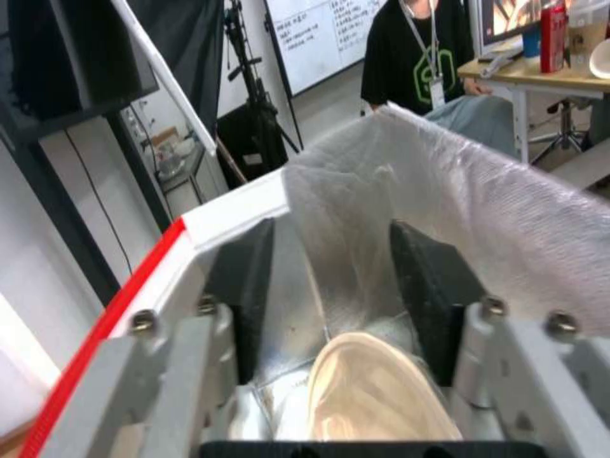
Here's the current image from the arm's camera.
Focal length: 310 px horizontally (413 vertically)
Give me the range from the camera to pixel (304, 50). 229.1 cm
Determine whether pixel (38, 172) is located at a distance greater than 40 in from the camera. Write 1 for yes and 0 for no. 0
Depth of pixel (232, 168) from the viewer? 250.2 cm
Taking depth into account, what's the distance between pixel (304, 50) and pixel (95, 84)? 171.1 cm
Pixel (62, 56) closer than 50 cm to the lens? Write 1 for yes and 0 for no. 0
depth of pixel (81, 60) 80.5 cm
